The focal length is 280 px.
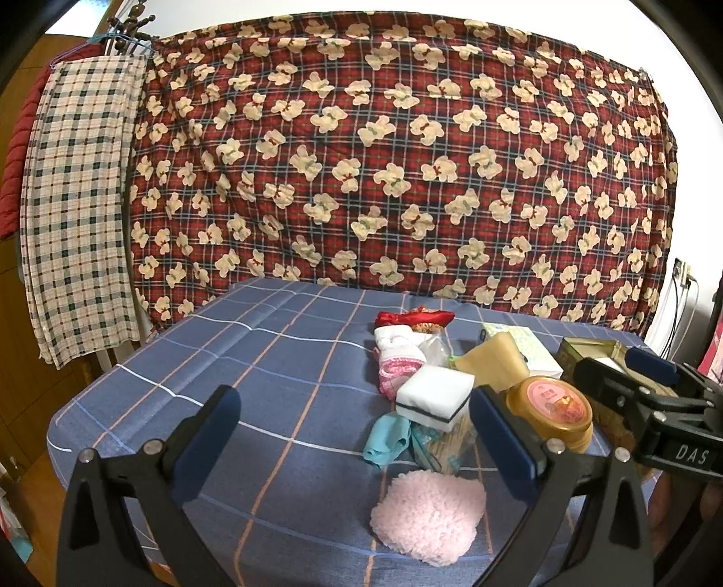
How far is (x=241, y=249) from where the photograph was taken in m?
0.67

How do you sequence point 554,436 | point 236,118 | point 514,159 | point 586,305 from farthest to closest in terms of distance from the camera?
point 586,305
point 236,118
point 514,159
point 554,436

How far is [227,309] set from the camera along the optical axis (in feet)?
1.57

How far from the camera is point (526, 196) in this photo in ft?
1.61

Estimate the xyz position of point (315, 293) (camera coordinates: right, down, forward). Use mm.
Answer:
(-84, -34, 595)

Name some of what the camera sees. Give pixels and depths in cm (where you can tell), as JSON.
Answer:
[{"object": "checked cloth", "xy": [77, 203]}, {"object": "teal cloth", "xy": [384, 438], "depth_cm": 21.8}, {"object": "blue checked table", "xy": [253, 361], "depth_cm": 33.9}, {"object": "teddy-bear quilt", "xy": [398, 172], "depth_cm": 51.4}]

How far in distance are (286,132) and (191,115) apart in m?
0.30

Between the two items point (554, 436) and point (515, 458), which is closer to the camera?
point (515, 458)

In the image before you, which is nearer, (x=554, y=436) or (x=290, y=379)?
(x=554, y=436)

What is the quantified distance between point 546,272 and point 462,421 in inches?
21.36

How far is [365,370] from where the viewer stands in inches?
13.59

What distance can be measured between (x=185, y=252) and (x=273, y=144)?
15.63 inches

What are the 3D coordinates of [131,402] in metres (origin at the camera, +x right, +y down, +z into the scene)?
(-0.248, 0.105, 0.221)

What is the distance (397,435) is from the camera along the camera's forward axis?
213 mm

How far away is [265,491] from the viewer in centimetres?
17.5

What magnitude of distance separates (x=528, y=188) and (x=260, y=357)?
24.57 inches

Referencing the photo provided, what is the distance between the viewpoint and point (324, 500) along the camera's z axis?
0.577 feet

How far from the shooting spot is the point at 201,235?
26.10 inches
